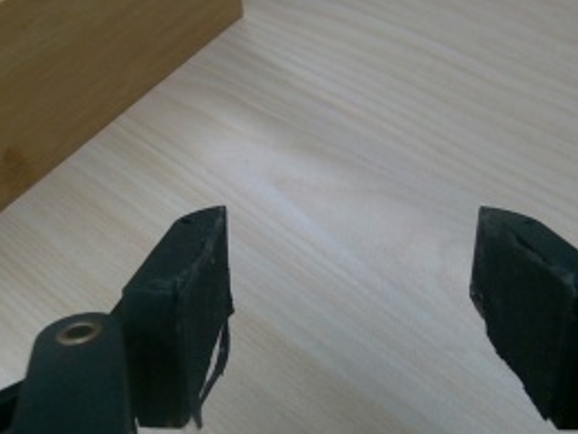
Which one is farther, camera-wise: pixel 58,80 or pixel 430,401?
Pixel 58,80

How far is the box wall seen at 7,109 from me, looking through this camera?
About 185 mm

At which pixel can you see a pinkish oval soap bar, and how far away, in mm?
This photo doesn't show any pinkish oval soap bar.

